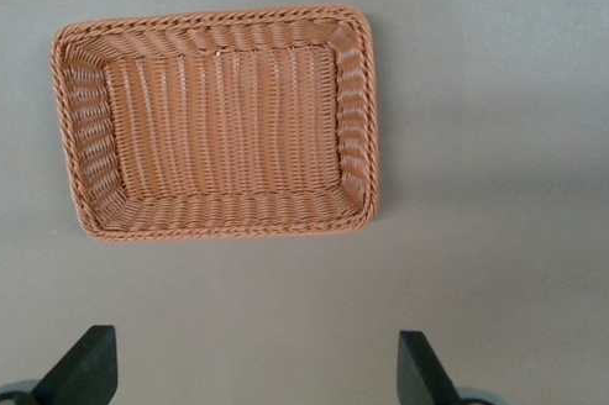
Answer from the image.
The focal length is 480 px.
1. Alignment to the brown basket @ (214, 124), two components please: lateral and vertical.
To point right at the brown basket, I need to shift 80 millimeters to the left and 88 millimeters up.
2. How far should the end effector advance along its axis to be level with the brown basket?
For the fingertips to be even with the brown basket, the arm must advance 425 millimeters.
